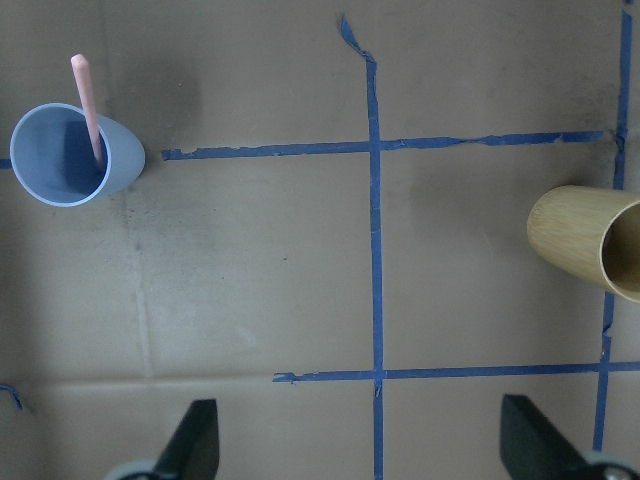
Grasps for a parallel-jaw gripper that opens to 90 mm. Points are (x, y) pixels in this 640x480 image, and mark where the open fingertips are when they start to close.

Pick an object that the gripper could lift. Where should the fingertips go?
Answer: [[71, 92], [108, 205]]

